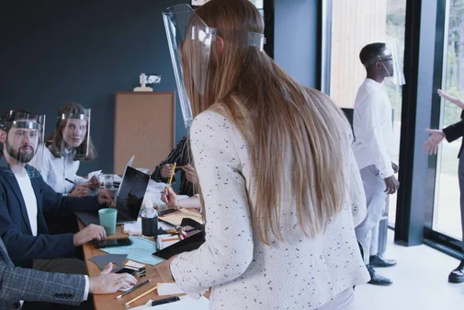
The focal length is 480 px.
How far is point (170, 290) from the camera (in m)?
1.51
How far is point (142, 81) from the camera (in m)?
5.12
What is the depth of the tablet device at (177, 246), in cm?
182.5
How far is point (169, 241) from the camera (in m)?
2.00
